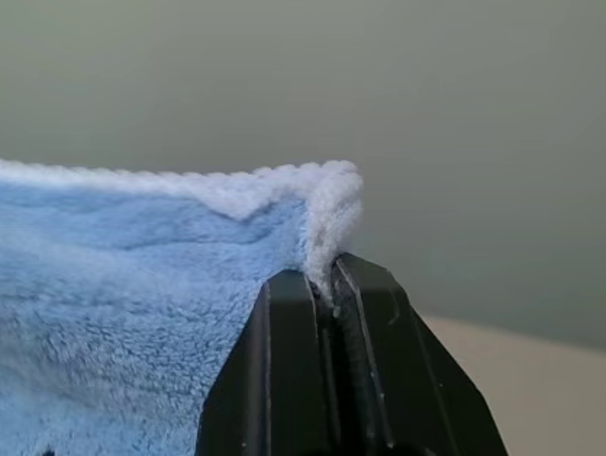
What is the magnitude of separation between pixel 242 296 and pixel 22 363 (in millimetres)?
46

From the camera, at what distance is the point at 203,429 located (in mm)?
65

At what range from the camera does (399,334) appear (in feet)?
0.24

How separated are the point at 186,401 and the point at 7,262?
0.05 metres

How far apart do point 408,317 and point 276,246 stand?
36 millimetres

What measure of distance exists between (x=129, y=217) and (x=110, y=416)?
38mm

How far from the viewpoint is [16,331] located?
105 millimetres

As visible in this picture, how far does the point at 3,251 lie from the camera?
11.3 centimetres

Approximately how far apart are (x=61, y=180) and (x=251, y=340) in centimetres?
6.9

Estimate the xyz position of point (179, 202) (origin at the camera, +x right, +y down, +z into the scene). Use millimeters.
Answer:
(-24, -5, 111)

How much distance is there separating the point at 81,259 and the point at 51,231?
0.40 inches

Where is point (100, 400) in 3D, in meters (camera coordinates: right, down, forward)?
(-0.038, 0.032, 0.103)

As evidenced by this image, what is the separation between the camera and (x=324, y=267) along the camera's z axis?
3.66 inches

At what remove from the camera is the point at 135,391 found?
0.330 ft

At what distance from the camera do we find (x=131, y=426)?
0.331ft

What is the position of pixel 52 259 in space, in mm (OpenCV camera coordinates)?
(-50, 6, 111)

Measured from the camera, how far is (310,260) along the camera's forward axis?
94 millimetres

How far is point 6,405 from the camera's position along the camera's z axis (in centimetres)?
10.8
